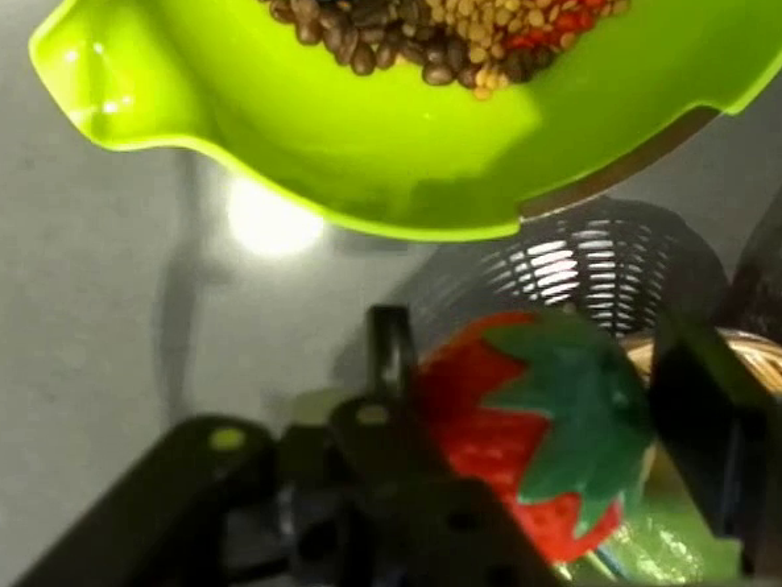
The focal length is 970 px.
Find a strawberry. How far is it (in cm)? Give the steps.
Location: (532, 397)
Edges: (461, 333), (632, 503)
Apparent size = sqrt((632 - 461)^2 + (503 - 333)^2) = 241 px
Physical size ≈ 3.9 cm
Distance from the camera = focal length * physical size / apparent size = 970 * 3.9 / 241 = 15.7 cm
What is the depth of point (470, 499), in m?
0.099
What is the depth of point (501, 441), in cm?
14.8
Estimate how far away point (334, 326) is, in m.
0.364
